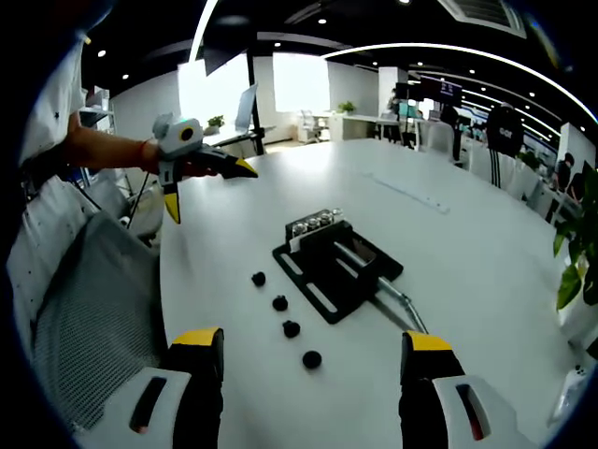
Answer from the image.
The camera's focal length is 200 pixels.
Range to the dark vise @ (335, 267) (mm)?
The dark vise @ (335, 267) sits about 264 mm away.

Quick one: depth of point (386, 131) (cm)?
Point (386, 131) sits about 361.3 cm away.

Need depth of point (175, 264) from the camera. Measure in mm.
Around 294 mm.

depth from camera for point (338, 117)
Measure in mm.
3465 mm or so.

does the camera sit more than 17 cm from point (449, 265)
yep

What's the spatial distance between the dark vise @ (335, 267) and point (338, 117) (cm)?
Roughly 412.2 cm.

